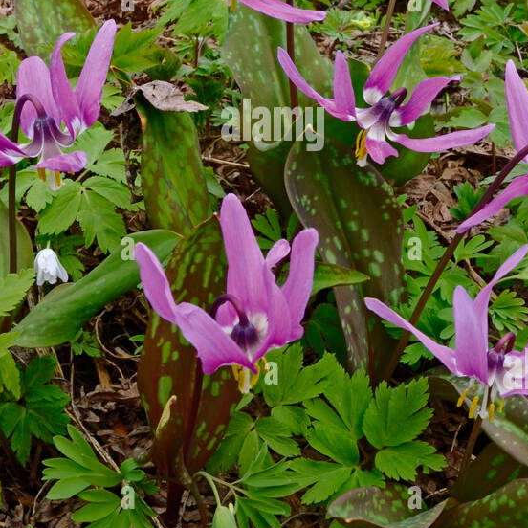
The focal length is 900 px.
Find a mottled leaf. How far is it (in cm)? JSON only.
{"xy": [351, 241], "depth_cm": 28.7}
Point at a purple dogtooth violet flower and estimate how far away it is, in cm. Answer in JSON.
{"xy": [503, 357], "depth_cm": 21.4}
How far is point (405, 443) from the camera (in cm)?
24.7
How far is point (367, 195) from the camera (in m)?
0.29
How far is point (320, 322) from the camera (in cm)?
29.0
